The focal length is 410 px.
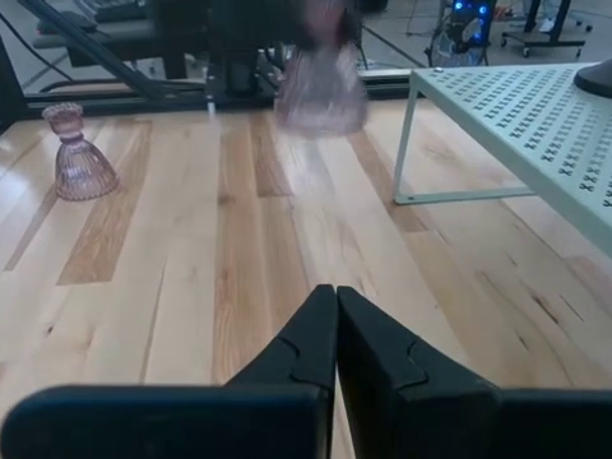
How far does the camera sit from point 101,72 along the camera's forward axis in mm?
804

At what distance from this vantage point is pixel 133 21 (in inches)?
36.77

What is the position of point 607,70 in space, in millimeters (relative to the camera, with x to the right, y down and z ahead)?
(231, -122, 321)

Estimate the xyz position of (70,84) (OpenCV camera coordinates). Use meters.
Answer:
(-0.424, -0.261, 0.737)

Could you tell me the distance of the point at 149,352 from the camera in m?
0.287

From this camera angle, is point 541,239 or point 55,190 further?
point 55,190

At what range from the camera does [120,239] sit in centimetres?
39.3

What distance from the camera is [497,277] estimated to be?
352 millimetres

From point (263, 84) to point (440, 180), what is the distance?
35.0 centimetres

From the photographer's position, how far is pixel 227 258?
37.1 cm

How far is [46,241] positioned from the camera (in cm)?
38.8

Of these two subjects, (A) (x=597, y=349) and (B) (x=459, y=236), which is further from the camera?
(B) (x=459, y=236)

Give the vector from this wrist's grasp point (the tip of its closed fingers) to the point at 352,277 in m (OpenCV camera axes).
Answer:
(0.031, 0.021, 0.242)

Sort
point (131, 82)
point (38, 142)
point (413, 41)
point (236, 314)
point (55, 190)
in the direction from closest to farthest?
point (236, 314) < point (55, 190) < point (38, 142) < point (131, 82) < point (413, 41)

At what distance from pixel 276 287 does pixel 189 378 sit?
100 millimetres

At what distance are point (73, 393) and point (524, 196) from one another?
0.499m

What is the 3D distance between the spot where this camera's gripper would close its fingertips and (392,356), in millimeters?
42

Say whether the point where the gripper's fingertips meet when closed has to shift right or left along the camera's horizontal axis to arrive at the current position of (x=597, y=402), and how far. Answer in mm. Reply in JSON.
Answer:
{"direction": "right", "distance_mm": 16}

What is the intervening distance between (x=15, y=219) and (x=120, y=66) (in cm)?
32.3

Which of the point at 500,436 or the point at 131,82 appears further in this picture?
the point at 131,82

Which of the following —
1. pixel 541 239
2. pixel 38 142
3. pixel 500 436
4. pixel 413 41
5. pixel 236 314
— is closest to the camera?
pixel 500 436

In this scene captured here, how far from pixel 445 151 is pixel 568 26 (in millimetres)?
4864

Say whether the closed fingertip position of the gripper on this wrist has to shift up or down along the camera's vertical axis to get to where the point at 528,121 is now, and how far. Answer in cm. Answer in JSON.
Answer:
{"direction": "up", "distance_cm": 9.0}

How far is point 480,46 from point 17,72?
12.004 feet

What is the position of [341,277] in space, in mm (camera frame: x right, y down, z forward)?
(29, 40, 351)

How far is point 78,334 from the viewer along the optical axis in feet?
0.980

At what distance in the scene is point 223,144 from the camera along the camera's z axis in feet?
1.855
